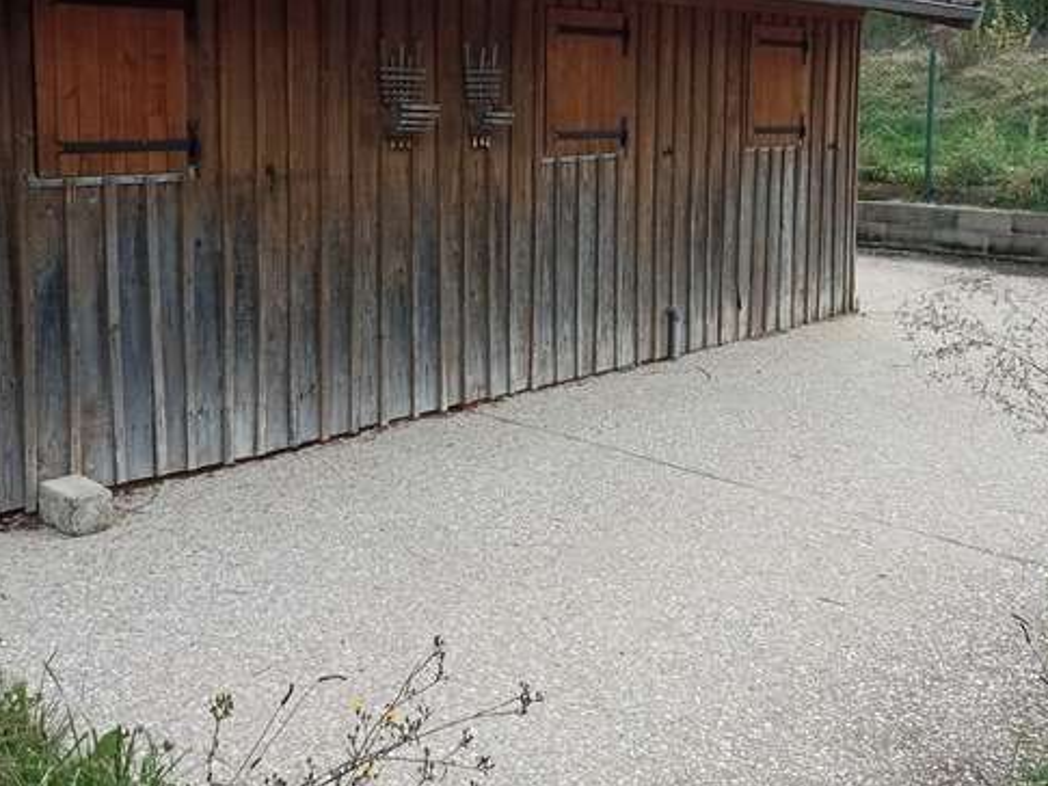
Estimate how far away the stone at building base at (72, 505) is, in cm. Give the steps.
Opposite edges: (37, 506), (115, 506)
Physical size ≈ 26.1 cm
Size in the image = 115 − 37 = 78 px
Focal length ≈ 1220 px
Depth = focal length × physical size ÷ size in the image = 1220 × 26.1 ÷ 78 = 408.2 cm
